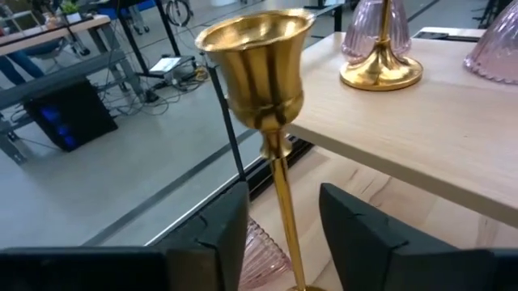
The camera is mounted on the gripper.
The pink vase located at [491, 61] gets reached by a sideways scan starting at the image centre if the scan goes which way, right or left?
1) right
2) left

1

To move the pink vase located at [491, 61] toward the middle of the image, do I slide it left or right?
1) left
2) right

1

